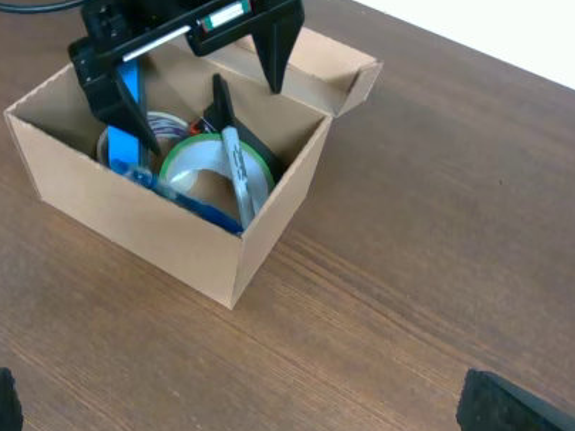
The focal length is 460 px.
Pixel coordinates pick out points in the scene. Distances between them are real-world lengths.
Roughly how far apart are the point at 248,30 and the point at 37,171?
19.9 cm

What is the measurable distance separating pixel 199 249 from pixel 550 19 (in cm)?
50.8

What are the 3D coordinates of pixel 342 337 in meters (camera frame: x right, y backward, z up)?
(0.041, -0.359, -0.094)

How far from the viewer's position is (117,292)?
346 mm

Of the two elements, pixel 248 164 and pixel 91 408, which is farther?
pixel 248 164

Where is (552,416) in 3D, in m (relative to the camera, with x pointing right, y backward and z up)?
(0.041, -0.075, -0.031)

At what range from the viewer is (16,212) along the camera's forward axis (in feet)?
1.211

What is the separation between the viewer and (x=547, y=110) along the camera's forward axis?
56.8 cm

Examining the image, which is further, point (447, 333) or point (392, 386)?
point (447, 333)

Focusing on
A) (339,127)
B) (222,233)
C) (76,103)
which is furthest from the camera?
(339,127)

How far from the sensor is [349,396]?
33.4 cm

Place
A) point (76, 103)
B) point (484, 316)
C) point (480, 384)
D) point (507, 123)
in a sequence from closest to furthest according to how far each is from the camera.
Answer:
point (480, 384) → point (76, 103) → point (484, 316) → point (507, 123)

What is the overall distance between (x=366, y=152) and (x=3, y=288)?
351 millimetres

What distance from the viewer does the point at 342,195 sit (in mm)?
440

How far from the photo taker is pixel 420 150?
1.622 ft

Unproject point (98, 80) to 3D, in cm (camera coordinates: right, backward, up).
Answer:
(-11.4, -27.0, 8.2)

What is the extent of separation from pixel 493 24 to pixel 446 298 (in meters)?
0.381

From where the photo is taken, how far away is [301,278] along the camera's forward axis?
0.382m

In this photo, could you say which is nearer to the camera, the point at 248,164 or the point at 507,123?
the point at 248,164

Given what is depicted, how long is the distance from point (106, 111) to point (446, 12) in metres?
0.497

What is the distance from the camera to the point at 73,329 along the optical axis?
32.4cm

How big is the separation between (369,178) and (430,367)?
0.603ft

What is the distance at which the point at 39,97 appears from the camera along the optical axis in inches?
12.61
